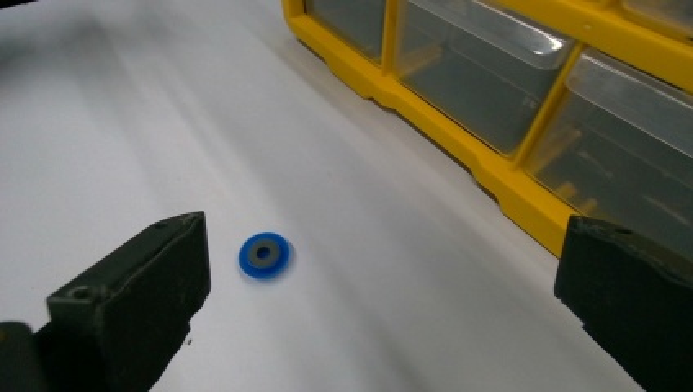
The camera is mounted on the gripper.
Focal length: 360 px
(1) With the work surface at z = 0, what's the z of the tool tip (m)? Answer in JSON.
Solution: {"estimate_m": 0.095}
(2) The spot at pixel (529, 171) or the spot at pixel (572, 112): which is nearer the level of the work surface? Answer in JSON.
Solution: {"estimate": "spot at pixel (529, 171)"}
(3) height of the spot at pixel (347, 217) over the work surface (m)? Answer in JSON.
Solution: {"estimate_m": 0.000}
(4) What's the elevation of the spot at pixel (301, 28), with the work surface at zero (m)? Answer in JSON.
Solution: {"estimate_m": 0.023}
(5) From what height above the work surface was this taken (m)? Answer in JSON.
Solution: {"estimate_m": 0.189}
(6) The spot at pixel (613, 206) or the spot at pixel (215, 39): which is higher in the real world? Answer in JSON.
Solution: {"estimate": "spot at pixel (613, 206)"}
